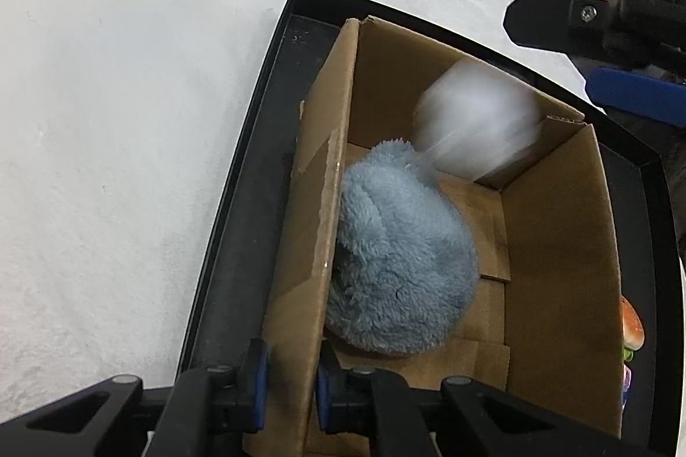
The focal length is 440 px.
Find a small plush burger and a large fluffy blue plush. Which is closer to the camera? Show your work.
Small plush burger: at (633, 332), depth ≈ 23.8 cm
Large fluffy blue plush: at (406, 266), depth ≈ 16.1 cm
Comparison: 16.1 < 23.8
Closer to the camera: large fluffy blue plush
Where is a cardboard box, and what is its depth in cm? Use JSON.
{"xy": [538, 332], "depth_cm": 21.3}
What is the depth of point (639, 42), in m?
0.065
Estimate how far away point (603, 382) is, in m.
0.159
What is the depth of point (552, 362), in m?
0.196
